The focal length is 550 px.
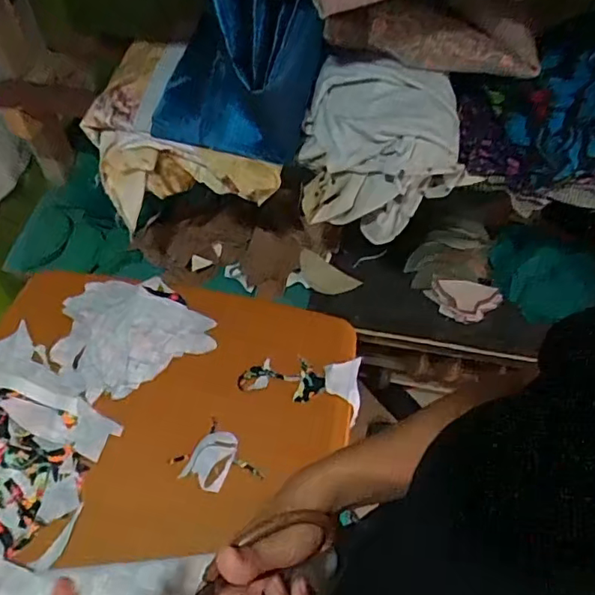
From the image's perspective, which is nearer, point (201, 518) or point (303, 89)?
point (201, 518)

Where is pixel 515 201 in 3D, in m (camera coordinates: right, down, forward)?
(0.267, -0.118, 0.674)

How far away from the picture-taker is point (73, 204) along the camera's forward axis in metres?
1.009

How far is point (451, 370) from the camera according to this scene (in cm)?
103.1

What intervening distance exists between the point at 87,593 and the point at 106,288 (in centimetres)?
38.2

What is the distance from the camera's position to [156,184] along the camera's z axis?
72.2 cm

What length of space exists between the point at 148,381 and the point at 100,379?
0.190 feet

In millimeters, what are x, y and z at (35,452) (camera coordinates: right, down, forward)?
(-297, 176, 625)

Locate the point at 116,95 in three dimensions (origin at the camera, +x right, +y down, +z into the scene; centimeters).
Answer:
(-22.3, -24.8, 67.7)

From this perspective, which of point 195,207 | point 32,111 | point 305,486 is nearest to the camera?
point 305,486

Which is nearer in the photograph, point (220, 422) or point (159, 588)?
point (159, 588)

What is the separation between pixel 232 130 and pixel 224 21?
12.1 cm

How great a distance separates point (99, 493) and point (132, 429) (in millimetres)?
80

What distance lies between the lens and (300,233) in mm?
891

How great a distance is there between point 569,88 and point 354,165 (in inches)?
10.33

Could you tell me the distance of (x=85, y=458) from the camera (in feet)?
2.057

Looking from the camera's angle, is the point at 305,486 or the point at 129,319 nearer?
the point at 305,486

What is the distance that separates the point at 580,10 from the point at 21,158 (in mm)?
929

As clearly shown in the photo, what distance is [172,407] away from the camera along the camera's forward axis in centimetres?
66.5

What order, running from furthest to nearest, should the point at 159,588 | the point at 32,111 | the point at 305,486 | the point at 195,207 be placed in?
the point at 195,207 → the point at 32,111 → the point at 159,588 → the point at 305,486

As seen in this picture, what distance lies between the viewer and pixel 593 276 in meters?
0.865

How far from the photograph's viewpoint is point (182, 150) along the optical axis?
67.5 cm

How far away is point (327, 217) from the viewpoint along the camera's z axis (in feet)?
2.333
